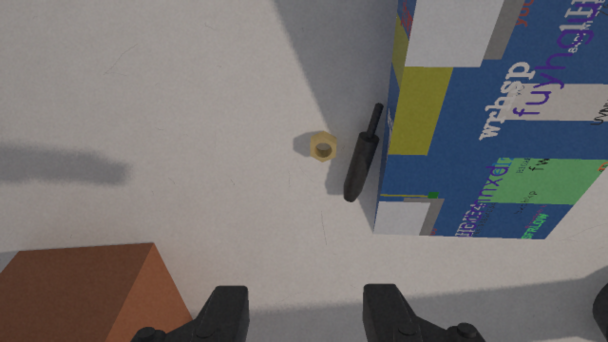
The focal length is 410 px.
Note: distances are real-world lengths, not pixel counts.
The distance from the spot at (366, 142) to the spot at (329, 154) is 2cm.
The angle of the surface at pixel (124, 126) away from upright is 90 deg.
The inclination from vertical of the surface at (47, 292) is 0 deg.
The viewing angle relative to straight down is 36 deg.
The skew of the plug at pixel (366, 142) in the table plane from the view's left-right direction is 80 deg.
